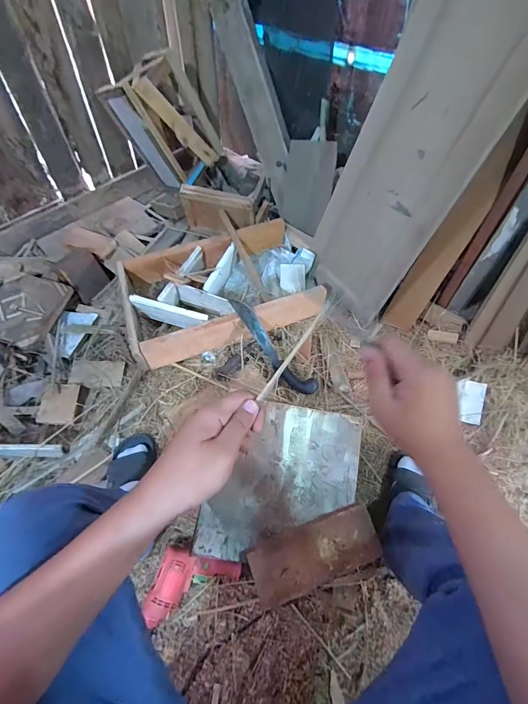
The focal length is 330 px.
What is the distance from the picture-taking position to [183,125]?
1.254 m

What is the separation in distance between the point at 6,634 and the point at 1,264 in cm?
132.3

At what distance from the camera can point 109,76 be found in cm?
123.9

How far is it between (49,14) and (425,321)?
58.65 inches

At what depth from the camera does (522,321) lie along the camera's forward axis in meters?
0.921

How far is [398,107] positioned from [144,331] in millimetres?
966

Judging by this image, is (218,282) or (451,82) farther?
(218,282)

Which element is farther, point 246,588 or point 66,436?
point 66,436

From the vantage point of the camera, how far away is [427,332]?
1.048 meters

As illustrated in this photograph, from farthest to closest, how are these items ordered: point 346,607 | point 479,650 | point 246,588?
point 246,588 > point 346,607 > point 479,650

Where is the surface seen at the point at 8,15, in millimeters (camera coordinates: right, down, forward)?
(-725, -958, 986)

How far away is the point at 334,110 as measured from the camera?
51.13 inches

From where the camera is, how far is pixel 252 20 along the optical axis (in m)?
1.116

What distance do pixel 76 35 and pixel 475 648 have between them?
1.742 meters

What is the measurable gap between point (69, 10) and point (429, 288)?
1402mm

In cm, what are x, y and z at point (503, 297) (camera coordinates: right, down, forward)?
(66.8, -15.0, 91.2)

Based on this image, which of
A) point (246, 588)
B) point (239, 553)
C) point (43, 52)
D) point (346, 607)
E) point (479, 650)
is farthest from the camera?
point (43, 52)

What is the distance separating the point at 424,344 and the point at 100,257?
3.799ft

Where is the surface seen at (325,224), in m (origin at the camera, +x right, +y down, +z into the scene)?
(0.205, -0.425, 1.111)

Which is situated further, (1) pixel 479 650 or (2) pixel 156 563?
(2) pixel 156 563

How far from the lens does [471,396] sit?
937mm

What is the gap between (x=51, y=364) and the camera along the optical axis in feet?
3.401

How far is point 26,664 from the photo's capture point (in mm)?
260
